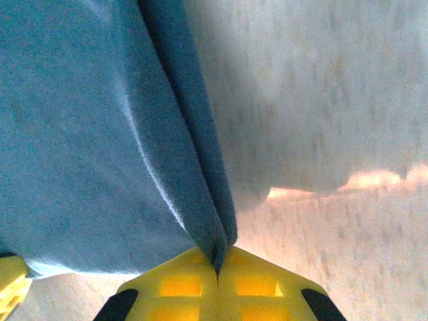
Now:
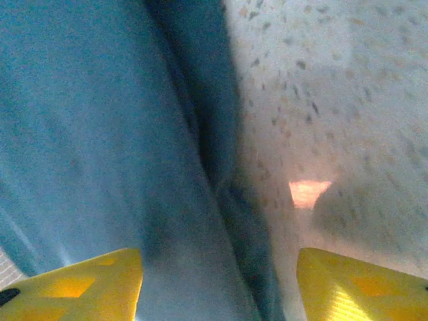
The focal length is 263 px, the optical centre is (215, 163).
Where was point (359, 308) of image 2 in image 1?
on the gripper
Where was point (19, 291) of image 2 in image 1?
on the gripper
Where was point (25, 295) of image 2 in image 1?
on the gripper
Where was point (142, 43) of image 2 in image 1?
out of view
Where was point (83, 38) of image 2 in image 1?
out of view
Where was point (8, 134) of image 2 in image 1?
out of view
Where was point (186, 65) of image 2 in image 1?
out of view
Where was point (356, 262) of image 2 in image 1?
on the gripper
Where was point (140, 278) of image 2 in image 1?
moved
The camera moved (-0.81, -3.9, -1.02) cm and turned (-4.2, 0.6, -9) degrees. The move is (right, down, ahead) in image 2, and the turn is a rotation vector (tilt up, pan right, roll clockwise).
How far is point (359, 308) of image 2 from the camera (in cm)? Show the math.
Match in image 1: it moves with the camera, so can't triangulate
Depth ~ 5.5 cm
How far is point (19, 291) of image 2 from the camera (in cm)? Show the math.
Match in image 1: it moves with the camera, so can't triangulate
Depth ~ 6.2 cm
